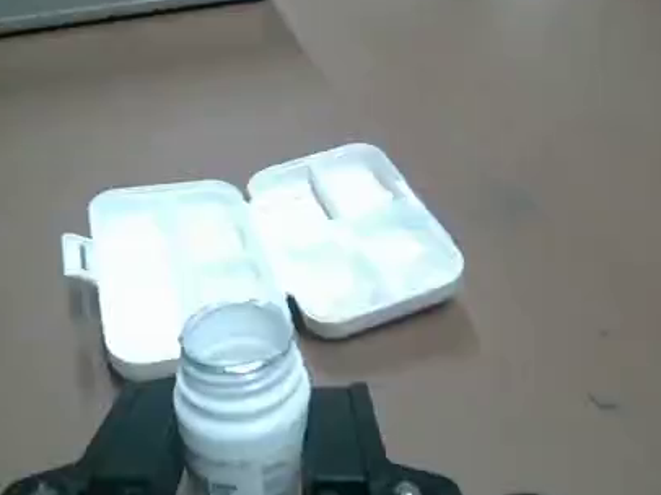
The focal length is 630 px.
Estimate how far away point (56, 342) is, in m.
0.271
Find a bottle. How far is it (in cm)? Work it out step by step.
Position in the image: (243, 381)
Edge pixels: (179, 424), (305, 424)
Apparent size = 305 − 179 = 126 px
Actual size ≈ 2.5 cm
Depth = focal length × actual size / apparent size = 630 × 2.5 / 126 = 12.5 cm
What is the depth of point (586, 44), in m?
0.476
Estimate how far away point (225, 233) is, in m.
0.302
